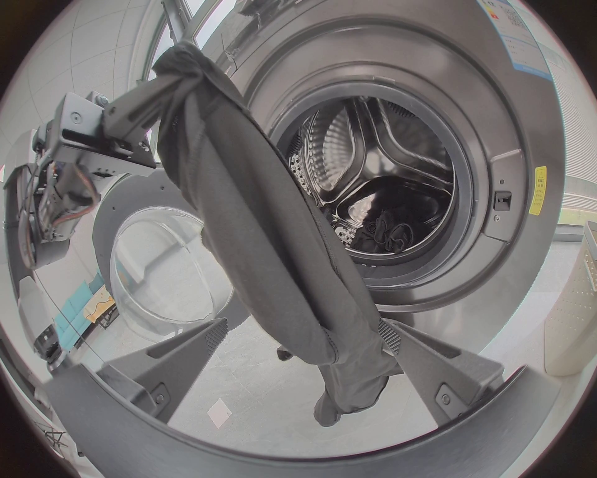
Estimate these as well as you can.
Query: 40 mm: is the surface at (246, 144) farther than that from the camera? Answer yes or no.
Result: yes
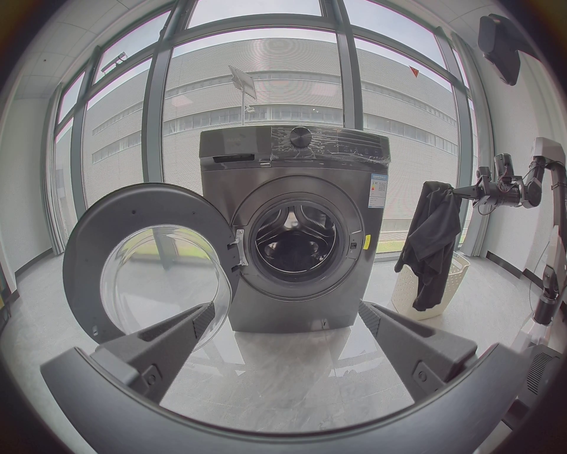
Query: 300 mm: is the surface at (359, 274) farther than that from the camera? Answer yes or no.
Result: yes
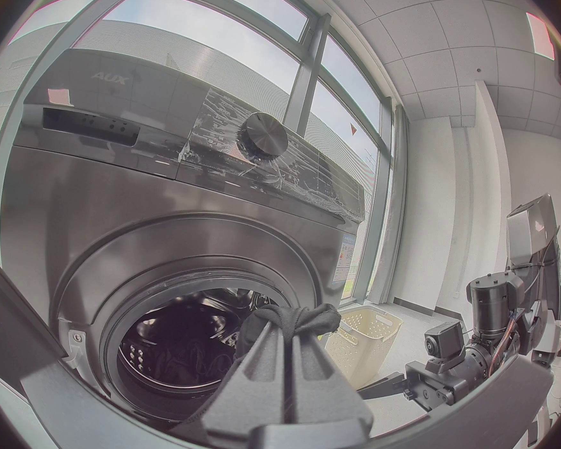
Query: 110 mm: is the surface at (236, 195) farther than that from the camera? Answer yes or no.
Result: yes
